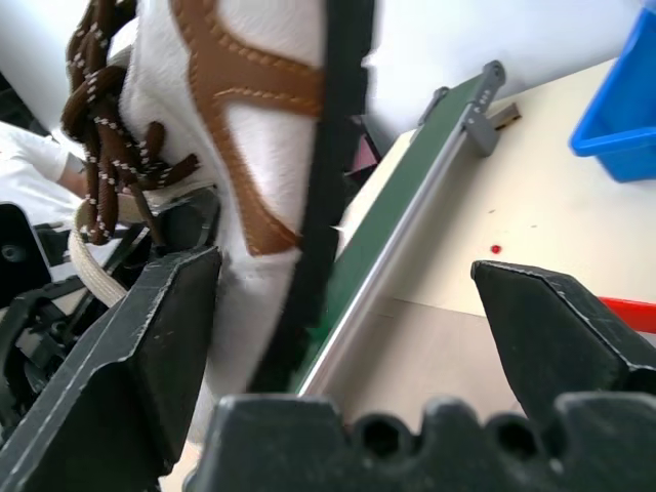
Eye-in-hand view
(1) In terms of depth, which comes first from the camera: the point at (53, 383) or the point at (197, 73)?
Solution: point at (53, 383)
(2) Quick sanity check: the point at (128, 157) more than 15 centimetres out from the camera? Reply YES or NO.
Solution: NO
(3) Find the distance between the point at (165, 342) and the camera. (in cm) Round it. Just the number.
Solution: 7
(4) For this image, determine the depth of the point at (546, 286). (in cm) Round it. Just the number.
Solution: 8
(5) The point at (246, 75) is how far from the camera? (in cm) Round it. Just the number.
Solution: 8
